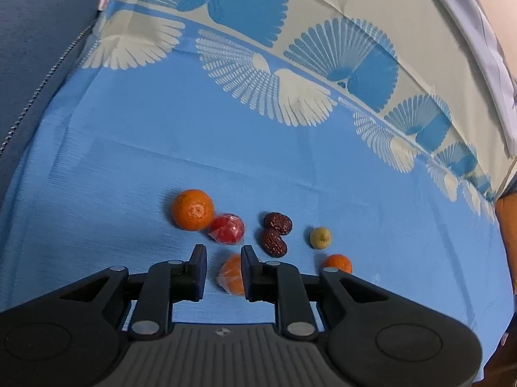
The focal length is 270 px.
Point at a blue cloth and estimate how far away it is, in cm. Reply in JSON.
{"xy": [121, 141], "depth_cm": 25.9}
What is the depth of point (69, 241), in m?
0.19
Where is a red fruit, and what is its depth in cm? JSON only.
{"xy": [227, 227], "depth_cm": 23.4}
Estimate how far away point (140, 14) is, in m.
0.33
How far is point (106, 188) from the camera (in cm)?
22.8
